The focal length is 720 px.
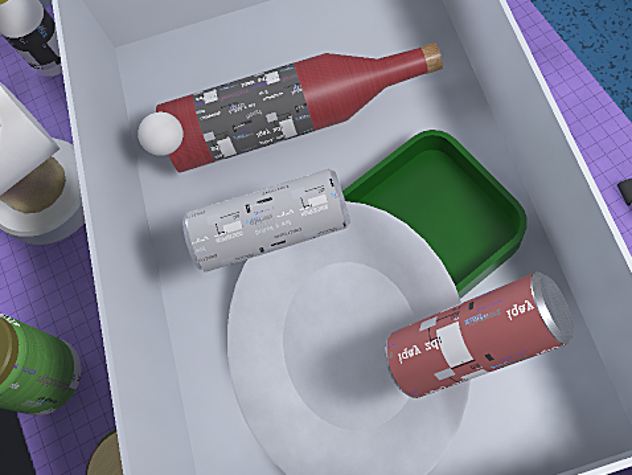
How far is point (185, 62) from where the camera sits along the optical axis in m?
0.84

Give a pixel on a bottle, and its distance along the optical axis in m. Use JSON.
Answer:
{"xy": [286, 102], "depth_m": 0.727}

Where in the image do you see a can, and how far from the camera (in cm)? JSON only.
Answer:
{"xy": [266, 220], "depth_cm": 59.1}

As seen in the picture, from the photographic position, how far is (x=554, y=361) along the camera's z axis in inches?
26.73

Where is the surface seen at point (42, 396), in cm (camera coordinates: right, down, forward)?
(-24.8, 14.3, 68.2)

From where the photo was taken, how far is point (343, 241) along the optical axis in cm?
65.5

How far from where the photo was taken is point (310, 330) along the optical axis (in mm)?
682

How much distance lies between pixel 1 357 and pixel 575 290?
511 millimetres

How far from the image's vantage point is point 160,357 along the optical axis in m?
0.69

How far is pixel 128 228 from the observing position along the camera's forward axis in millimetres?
705

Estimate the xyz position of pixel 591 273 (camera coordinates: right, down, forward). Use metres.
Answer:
(0.238, 0.031, 0.621)

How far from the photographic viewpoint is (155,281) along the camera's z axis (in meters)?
0.74

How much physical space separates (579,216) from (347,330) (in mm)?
226

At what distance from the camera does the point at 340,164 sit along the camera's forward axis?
2.540 ft

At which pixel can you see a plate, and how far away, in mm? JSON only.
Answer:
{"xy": [333, 357], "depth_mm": 666}

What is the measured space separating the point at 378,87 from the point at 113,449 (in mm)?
433

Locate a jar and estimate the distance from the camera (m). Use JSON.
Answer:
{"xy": [5, 364], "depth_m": 0.613}
